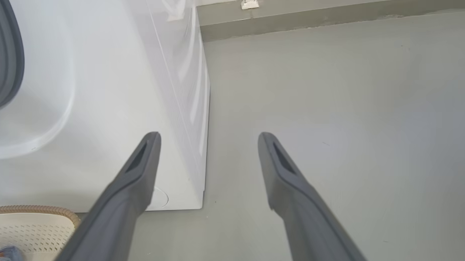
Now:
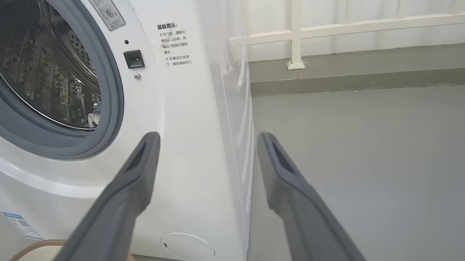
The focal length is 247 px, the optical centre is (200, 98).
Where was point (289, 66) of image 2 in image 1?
[243, 5]
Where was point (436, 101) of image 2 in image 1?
[385, 32]
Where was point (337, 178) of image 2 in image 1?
[292, 112]
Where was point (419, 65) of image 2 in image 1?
out of view
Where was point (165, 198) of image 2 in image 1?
[99, 145]
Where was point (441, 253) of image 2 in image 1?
[389, 170]
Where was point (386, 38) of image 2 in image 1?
out of view
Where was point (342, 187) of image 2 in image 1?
[296, 120]
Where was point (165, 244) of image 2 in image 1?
hidden
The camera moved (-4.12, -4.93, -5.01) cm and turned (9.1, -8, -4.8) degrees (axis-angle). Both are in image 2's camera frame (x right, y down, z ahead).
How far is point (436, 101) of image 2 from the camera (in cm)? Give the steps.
In image 1: (385, 32)
Lens distortion: too large to triangulate
Depth ≈ 75.7 cm
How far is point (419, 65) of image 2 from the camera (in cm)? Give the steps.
In image 1: out of view, so can't triangulate
Depth ≈ 84.1 cm
